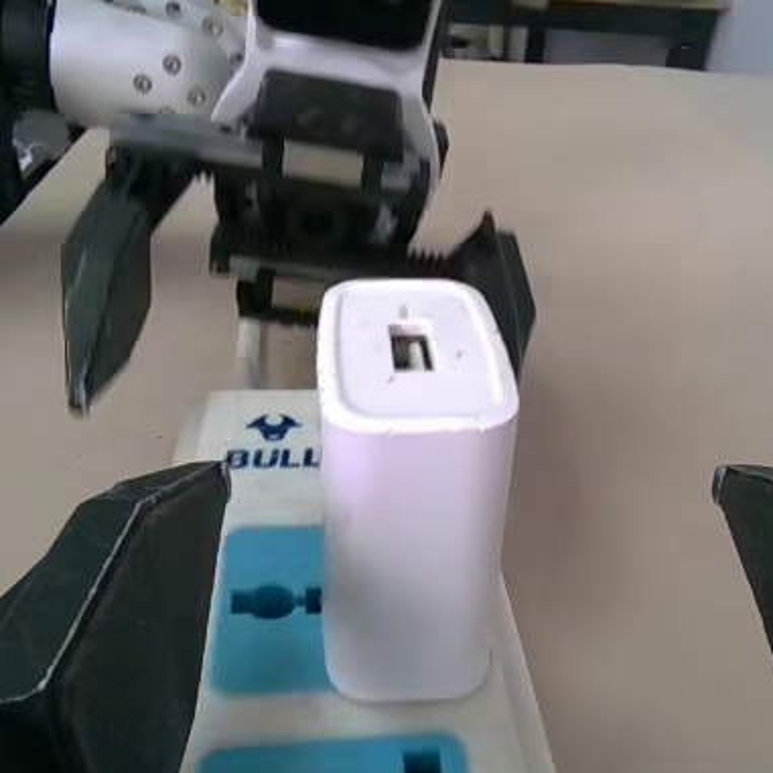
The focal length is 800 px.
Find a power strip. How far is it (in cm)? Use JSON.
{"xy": [274, 735], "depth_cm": 11.1}
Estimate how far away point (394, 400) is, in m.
0.091
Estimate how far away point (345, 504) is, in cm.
9.3
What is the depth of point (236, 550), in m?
0.137
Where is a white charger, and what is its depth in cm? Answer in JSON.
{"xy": [418, 400], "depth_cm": 9.2}
